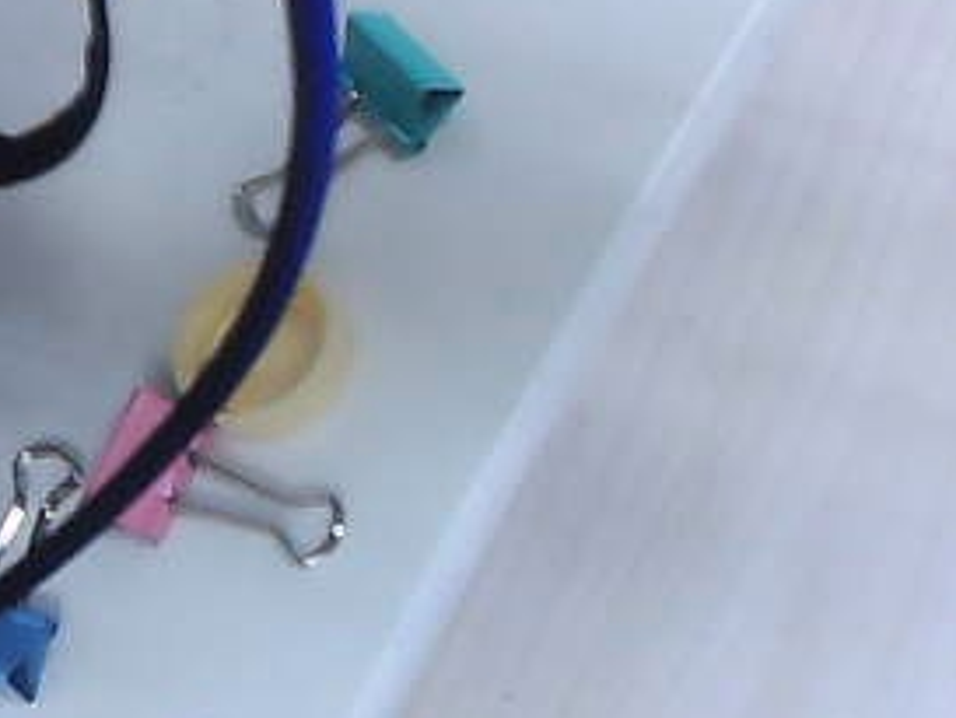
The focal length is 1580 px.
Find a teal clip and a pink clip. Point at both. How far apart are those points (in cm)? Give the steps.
Teal clip: at (397, 78), depth: about 31.7 cm
Pink clip: at (148, 523), depth: about 30.4 cm
Offset across the image: about 10.0 cm
Depth offset = 31.7 - 30.4 = 1.3 cm
Distance = sqrt(offset across the image^2 + depth offset^2) = sqrt(10.0^2 + 1.3^2) = 10.1 cm
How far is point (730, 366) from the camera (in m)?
0.357
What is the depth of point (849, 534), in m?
0.339
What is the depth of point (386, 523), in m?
0.299
